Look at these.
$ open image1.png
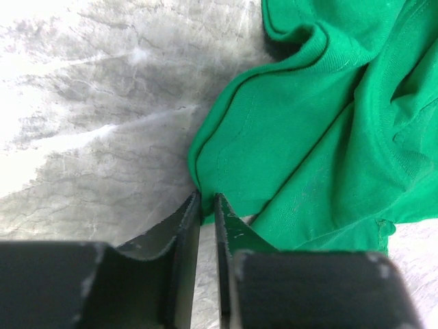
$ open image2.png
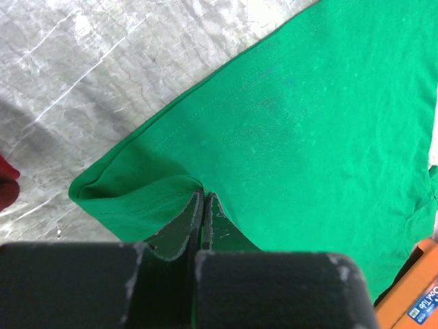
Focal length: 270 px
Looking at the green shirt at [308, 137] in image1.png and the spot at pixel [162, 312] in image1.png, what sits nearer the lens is the spot at pixel [162, 312] in image1.png.
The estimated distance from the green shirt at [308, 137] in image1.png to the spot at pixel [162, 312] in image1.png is 0.136 meters.
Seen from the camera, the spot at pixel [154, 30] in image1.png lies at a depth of 0.109 meters.
